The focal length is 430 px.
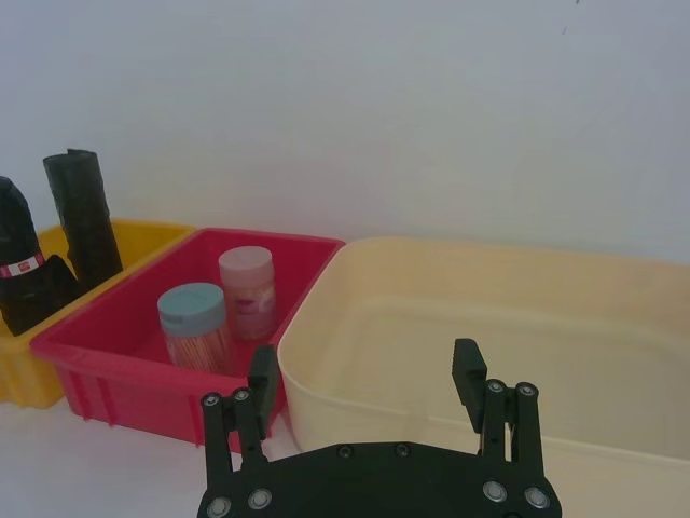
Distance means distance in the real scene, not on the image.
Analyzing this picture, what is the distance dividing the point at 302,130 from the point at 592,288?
12.42 inches

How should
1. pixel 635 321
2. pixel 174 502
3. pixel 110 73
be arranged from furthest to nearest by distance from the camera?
pixel 110 73 → pixel 635 321 → pixel 174 502

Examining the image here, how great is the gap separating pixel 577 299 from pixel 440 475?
1.068ft

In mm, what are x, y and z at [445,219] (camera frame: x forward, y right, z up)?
(434, 107, 41)

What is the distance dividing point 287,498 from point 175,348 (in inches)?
8.81

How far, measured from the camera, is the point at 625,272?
1.164 ft

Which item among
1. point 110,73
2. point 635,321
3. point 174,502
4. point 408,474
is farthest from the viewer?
point 110,73

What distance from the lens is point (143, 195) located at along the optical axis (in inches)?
21.82

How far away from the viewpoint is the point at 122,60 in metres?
0.478

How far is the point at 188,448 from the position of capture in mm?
287

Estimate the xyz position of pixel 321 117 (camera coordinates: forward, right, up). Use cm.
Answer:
(43.3, -2.0, 14.5)

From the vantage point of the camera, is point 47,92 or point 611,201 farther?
point 47,92

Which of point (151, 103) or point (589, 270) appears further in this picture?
point (151, 103)

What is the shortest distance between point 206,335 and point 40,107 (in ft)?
1.438

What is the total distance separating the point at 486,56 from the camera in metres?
0.364

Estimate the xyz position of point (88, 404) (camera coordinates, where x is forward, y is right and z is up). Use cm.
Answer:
(30.2, -18.1, -10.4)

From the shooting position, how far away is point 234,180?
0.498m

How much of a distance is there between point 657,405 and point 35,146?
726 millimetres

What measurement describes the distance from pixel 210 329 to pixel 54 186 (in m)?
0.213

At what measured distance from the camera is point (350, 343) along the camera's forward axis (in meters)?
0.367

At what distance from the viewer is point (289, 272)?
1.444 ft

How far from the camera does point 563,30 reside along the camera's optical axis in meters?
0.339

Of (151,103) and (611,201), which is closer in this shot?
(611,201)
